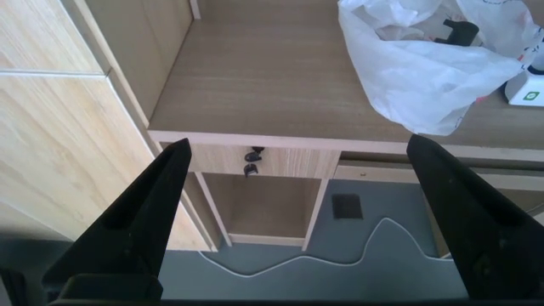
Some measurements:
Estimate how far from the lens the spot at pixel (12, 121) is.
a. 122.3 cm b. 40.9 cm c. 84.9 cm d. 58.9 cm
b. 40.9 cm
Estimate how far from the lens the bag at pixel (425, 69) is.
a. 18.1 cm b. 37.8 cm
b. 37.8 cm
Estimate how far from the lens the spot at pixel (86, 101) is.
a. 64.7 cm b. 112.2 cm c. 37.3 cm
c. 37.3 cm
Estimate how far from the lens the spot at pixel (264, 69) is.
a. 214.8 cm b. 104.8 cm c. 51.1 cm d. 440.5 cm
c. 51.1 cm
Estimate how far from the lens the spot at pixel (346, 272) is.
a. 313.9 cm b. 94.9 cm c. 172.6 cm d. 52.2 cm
b. 94.9 cm
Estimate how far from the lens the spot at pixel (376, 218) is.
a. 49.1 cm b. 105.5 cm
b. 105.5 cm
